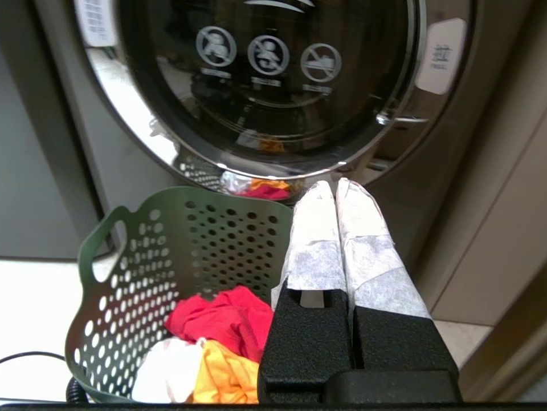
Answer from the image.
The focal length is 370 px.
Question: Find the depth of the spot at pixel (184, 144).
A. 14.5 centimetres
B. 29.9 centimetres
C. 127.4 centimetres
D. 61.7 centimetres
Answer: D.

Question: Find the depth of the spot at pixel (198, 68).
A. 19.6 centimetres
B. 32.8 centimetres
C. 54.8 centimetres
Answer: C.

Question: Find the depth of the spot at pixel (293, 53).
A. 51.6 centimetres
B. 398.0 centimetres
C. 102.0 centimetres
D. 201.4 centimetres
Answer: A.

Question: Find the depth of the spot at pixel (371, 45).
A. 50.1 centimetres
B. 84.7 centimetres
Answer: A.

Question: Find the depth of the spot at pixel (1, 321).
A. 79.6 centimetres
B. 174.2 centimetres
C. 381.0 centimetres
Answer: A.

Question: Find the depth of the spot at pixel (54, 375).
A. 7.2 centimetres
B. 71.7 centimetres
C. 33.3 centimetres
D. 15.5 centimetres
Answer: B.

